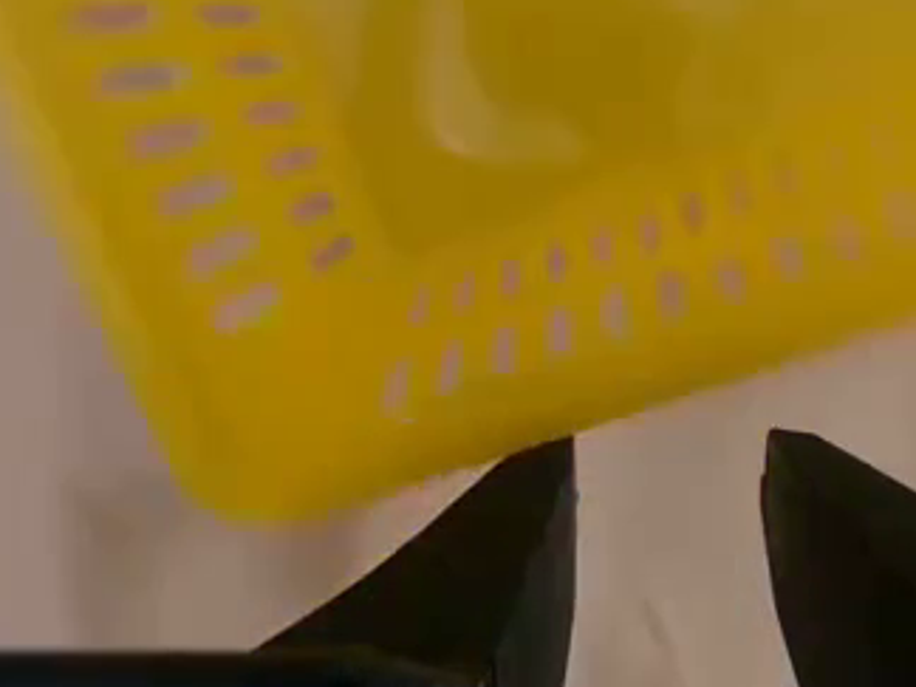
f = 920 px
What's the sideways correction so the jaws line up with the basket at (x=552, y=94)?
1.7 centimetres left
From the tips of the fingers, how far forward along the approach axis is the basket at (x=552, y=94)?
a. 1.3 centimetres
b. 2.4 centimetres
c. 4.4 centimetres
c
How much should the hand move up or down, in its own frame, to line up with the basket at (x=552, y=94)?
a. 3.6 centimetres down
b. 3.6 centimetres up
b
